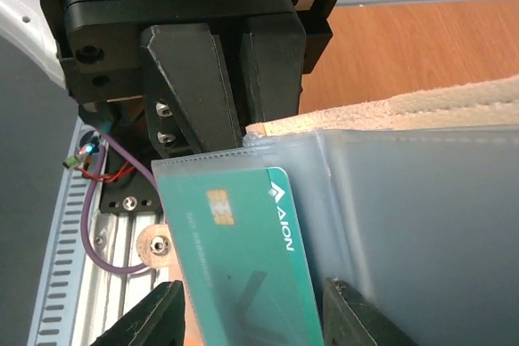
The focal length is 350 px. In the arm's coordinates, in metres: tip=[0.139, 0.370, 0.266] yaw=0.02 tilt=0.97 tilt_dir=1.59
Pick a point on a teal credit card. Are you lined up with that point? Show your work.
Teal credit card: at (233, 220)
Where the gripper would land, going straight down: (253, 304)
Gap right in the image ≈ -0.006 m
Gap up in the image ≈ 0.020 m
Image right, in the arm's axes = (cos(yaw), sin(yaw)) = (cos(0.02), sin(0.02)) = (1.000, 0.020)
Image up, in the arm's axes = (-sin(yaw), cos(yaw)) = (-0.020, 1.000)
Move = gap right * image right + gap up * image up = -0.006 * (1.000, 0.020) + 0.020 * (-0.020, 1.000) = (-0.006, 0.020) m
Target = tip + move = (0.139, 0.370) + (-0.006, 0.020) = (0.133, 0.390) m
Distance to move = sqrt((-0.006)^2 + 0.020^2) = 0.021 m
Lined up (within 0.02 m)? 0.021 >= 0.02, so no
